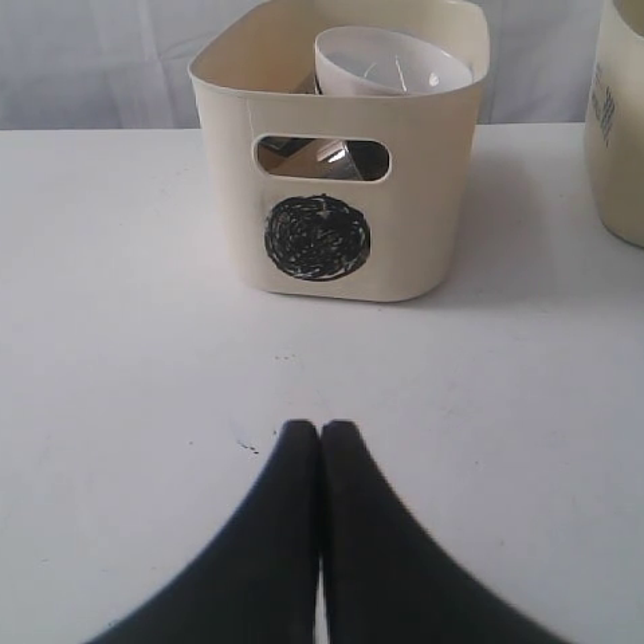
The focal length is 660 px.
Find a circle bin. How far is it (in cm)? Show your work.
Position in the image: (380, 238)
Edge pixels: (207, 150), (470, 150)
Size in pixels = 470 - 207 = 263 px
Physical size ~ 15.5 cm
Depth = focal length * physical size / size in pixels = 660 * 15.5 / 263 = 38.9 cm
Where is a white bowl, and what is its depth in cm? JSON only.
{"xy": [361, 61], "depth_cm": 48.0}
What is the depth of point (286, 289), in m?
0.440
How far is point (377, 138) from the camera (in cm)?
35.5
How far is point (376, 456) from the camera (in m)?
0.330
